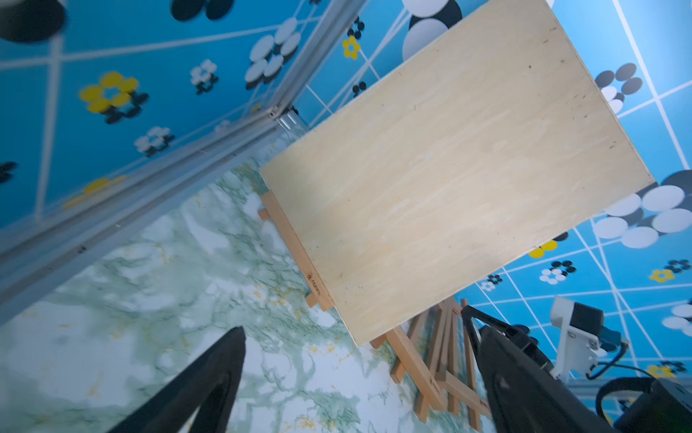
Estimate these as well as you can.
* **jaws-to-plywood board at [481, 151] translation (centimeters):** right by 16.3, then up by 0.1, then forward by 25.2
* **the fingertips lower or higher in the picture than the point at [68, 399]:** higher
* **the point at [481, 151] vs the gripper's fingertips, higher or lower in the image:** higher
